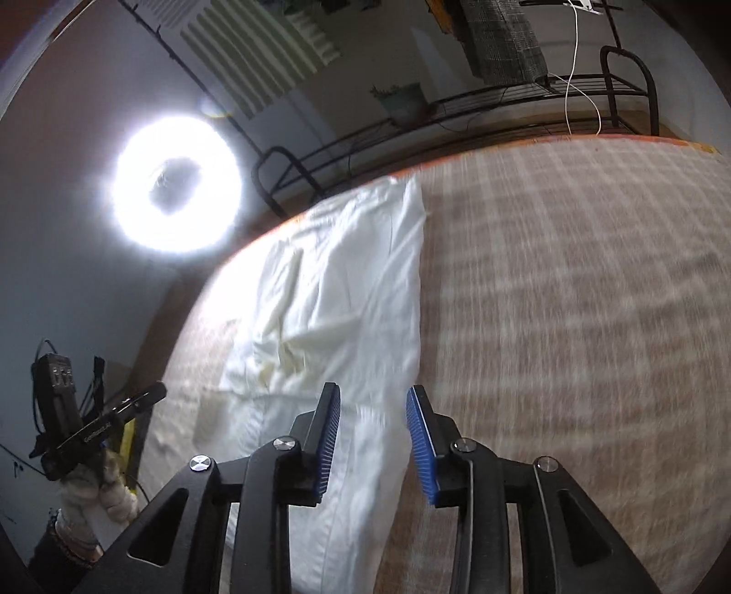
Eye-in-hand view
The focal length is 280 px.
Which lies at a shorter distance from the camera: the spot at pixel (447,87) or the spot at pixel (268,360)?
Looks like the spot at pixel (268,360).
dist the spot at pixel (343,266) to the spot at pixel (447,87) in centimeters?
Somewhere around 109.6 centimetres.
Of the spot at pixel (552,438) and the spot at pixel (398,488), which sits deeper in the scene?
It would be the spot at pixel (398,488).
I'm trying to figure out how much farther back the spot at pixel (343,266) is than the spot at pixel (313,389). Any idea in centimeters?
Approximately 4.1 centimetres.
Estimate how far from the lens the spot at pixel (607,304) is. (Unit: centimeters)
It's 12.8 centimetres away.
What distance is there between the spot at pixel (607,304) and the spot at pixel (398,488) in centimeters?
~17.5 centimetres
